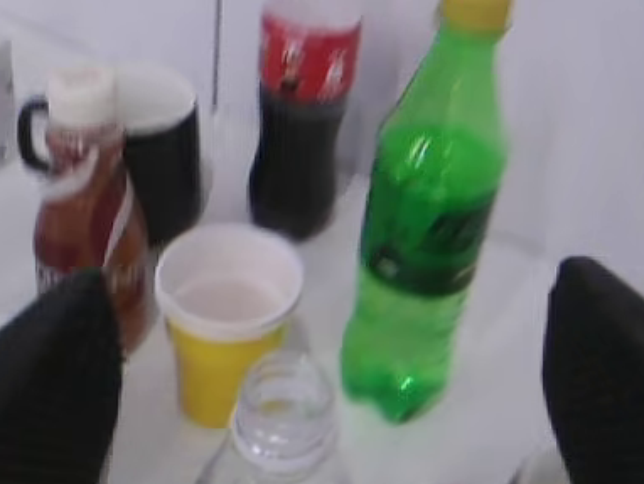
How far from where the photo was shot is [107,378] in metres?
0.117

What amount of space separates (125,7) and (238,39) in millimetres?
113

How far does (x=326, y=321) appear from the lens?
1.620ft

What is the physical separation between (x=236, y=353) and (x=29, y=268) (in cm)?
20.1

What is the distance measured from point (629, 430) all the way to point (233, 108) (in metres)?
0.590

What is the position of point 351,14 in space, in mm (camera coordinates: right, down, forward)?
(16, -125, 444)

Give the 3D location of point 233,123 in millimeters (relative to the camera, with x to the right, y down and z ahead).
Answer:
(-69, -92, 640)

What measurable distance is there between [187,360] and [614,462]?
0.312 metres

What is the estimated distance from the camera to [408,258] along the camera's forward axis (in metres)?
0.362

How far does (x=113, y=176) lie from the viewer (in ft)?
1.354

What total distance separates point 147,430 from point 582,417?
0.350 m

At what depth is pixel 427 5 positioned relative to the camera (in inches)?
20.24

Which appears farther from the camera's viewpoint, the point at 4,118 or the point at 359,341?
the point at 4,118

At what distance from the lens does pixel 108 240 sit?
1.386 ft

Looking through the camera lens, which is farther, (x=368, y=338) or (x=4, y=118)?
(x=4, y=118)

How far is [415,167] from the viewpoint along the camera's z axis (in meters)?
0.335

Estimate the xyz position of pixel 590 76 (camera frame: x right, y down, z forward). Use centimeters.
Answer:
(16.0, -9.8, 48.2)

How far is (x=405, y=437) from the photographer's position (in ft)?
1.449

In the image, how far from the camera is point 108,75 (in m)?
0.400

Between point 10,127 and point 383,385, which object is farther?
point 10,127
